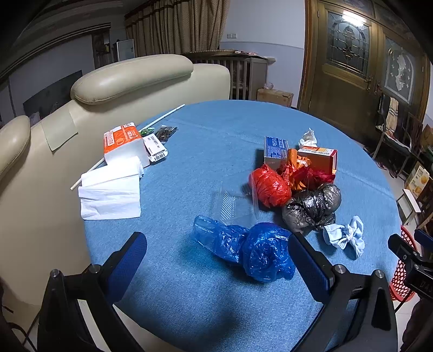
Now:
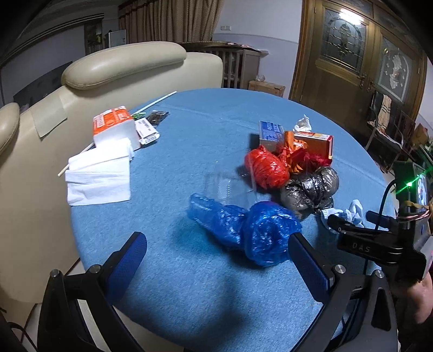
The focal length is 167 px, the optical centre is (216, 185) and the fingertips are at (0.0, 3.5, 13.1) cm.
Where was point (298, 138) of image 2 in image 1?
[302, 154]
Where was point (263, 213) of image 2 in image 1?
[261, 235]
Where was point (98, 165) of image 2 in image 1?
[110, 183]
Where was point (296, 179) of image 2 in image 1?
[298, 198]
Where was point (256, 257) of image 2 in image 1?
[254, 274]
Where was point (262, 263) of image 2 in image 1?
[260, 279]
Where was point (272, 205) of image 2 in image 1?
[271, 226]
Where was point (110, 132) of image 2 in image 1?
[120, 151]
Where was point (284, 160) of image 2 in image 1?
[287, 179]
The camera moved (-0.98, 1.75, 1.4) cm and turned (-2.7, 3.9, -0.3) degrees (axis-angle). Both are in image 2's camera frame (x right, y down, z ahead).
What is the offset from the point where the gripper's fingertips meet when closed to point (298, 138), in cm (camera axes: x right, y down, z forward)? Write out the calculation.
Match in image 1: (302, 154)
Lens distortion: too large to triangulate
Depth ~ 28.9 cm
Right of the camera ~ 16.3 cm
Down from the camera ~ -9.4 cm
Offset = (right, down, depth) - fingertips = (16.3, -9.4, 28.9) - (0.0, 3.5, 13.1) = (16.3, -12.9, 15.8) cm
Between the fingers? no
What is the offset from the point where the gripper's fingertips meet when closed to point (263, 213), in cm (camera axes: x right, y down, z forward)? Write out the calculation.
Match in image 1: (261, 235)
Lens distortion: too large to triangulate
Depth ~ 14.9 cm
Right of the camera ~ 4.4 cm
Down from the camera ~ 2.6 cm
Offset = (right, down, depth) - fingertips = (4.4, 2.6, 14.9) - (0.0, 3.5, 13.1) = (4.4, -0.9, 1.8) cm
Between the fingers? no
